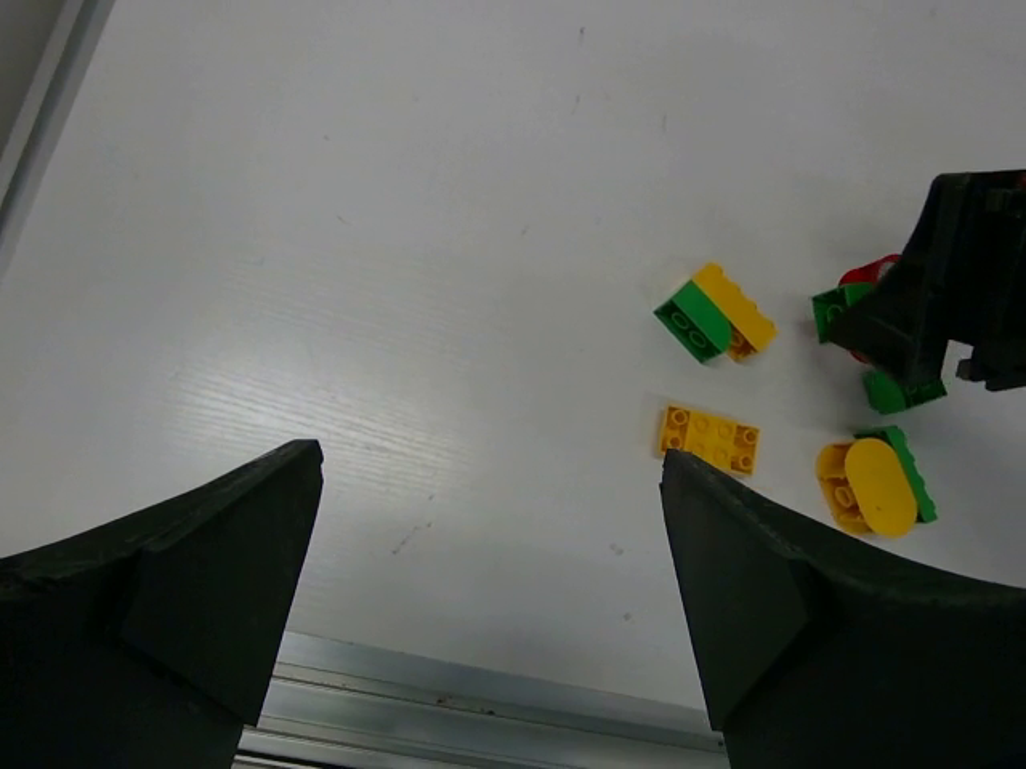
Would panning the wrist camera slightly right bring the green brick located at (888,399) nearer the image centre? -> yes
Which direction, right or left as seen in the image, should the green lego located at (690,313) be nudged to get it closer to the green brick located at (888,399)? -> right
